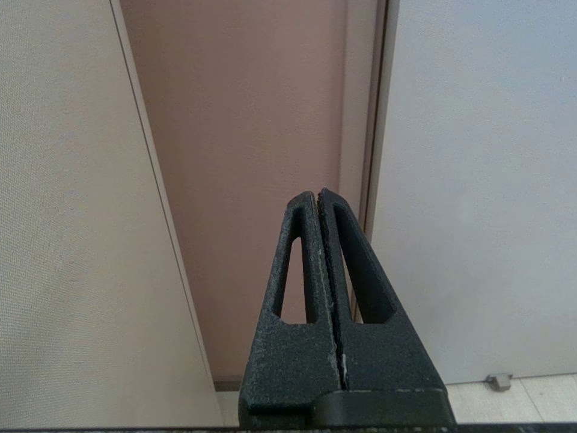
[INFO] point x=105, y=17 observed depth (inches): 13.5
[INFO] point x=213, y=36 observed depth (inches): 19.1
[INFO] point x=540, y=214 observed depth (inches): 23.5
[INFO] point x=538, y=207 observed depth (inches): 23.2
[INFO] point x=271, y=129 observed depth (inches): 21.7
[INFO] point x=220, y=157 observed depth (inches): 22.5
